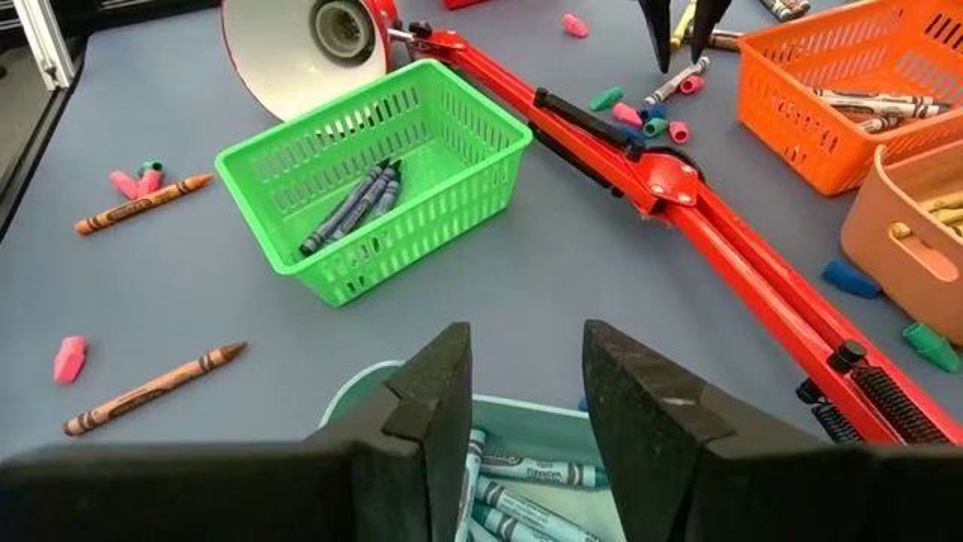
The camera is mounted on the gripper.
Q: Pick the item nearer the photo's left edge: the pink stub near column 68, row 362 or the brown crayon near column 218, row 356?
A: the pink stub
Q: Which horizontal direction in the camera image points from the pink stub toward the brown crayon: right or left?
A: right
